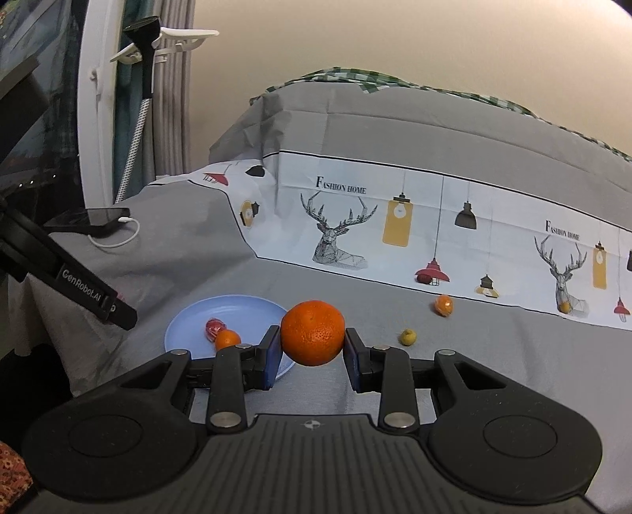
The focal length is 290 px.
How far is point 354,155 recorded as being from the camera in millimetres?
715

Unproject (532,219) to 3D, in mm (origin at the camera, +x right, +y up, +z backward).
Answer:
(556, 114, -598)

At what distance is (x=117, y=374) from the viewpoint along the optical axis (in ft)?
1.027

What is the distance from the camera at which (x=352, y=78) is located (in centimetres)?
72.5

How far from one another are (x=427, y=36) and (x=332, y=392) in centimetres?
100.4

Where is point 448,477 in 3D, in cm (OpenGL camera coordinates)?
(2.4, -3.8, -3.8)

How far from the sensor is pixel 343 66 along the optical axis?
80.3 centimetres

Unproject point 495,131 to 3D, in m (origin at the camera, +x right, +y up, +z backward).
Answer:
(0.473, 0.348, -0.611)

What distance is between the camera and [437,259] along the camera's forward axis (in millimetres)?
650

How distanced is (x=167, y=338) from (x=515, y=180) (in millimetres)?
828

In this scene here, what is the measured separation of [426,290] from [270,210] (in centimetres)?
43.2

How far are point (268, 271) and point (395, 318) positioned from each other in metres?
0.278

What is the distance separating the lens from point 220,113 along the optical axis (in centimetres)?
99.5

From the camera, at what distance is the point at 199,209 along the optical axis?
523 millimetres

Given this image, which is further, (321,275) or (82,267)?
(321,275)

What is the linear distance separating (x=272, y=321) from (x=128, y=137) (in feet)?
2.771

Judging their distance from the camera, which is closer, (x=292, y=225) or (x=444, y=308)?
(x=444, y=308)

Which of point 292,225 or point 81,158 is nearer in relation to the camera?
point 292,225

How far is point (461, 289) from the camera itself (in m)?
0.602

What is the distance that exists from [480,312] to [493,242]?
20.4cm

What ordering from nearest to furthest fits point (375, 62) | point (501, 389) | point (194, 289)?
point (501, 389) → point (194, 289) → point (375, 62)

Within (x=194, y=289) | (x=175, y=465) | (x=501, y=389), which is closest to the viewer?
(x=175, y=465)

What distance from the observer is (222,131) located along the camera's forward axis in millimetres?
1022
